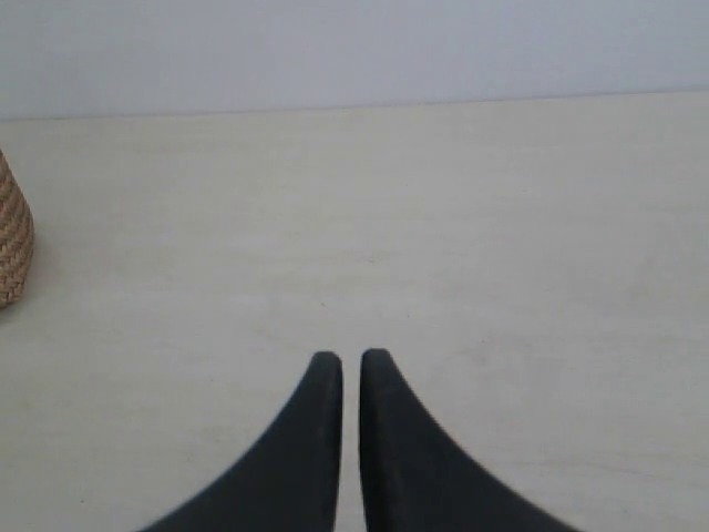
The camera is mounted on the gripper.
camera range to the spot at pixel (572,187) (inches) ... 18.9
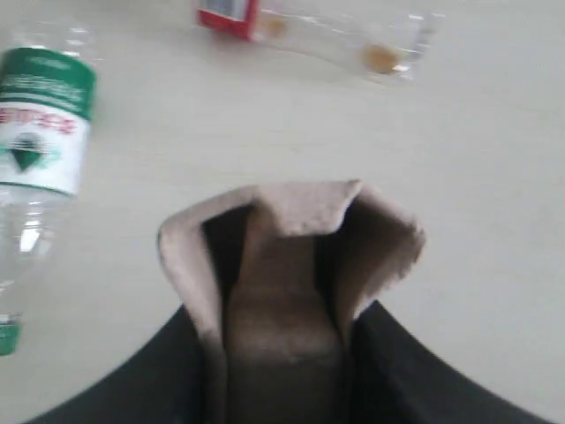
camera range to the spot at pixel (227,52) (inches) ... 13.8
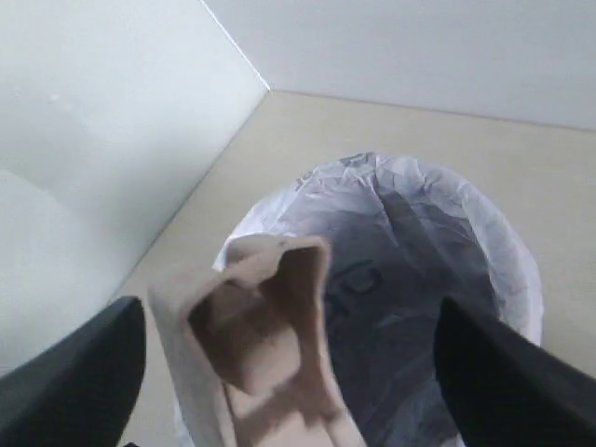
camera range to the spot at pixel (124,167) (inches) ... 29.6
